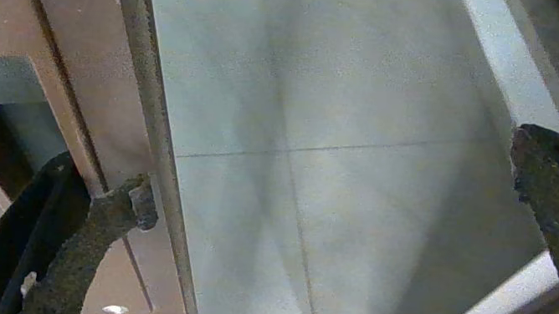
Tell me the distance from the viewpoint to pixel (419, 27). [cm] 164 centimeters
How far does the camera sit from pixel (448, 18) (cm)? 167 centimeters
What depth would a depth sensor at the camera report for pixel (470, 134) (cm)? 148 centimeters
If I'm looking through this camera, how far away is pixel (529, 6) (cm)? 138 centimeters
